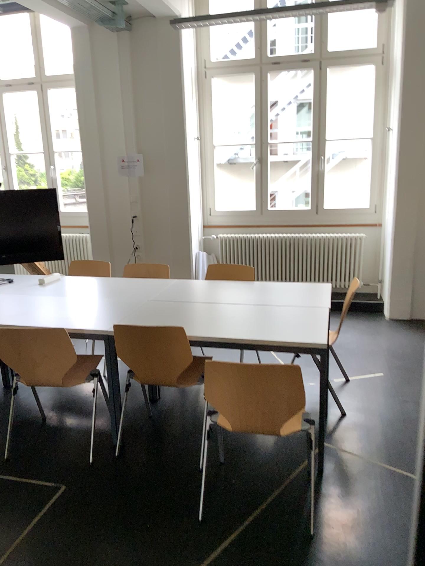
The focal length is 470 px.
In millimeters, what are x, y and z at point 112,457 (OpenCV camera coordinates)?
(-558, 1024, 2664)

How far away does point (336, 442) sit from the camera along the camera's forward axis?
2.73 metres

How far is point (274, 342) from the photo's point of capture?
2.39 meters

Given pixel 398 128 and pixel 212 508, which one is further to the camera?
pixel 398 128

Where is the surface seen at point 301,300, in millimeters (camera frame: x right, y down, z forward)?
(571, 153, 3008)

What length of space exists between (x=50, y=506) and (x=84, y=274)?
2169 millimetres

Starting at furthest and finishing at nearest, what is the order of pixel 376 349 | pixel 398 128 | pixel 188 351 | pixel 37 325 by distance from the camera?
1. pixel 398 128
2. pixel 376 349
3. pixel 37 325
4. pixel 188 351

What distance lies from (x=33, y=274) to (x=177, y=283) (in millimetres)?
1362

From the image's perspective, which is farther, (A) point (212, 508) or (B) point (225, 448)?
(B) point (225, 448)

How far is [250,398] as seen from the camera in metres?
2.02

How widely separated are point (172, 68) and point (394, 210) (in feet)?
8.59

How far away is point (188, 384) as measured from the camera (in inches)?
105

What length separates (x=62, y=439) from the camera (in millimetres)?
2844

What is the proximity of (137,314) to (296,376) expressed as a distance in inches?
52.1

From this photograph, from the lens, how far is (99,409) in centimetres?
313

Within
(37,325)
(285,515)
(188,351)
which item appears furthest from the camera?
(37,325)

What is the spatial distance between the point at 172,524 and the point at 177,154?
3.68 m

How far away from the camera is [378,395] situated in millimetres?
3258

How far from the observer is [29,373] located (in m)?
2.64

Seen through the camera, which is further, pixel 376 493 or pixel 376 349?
pixel 376 349

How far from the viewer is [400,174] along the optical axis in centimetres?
446

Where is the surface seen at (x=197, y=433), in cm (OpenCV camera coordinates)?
(-9, 95, 287)

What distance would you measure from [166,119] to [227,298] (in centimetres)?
258
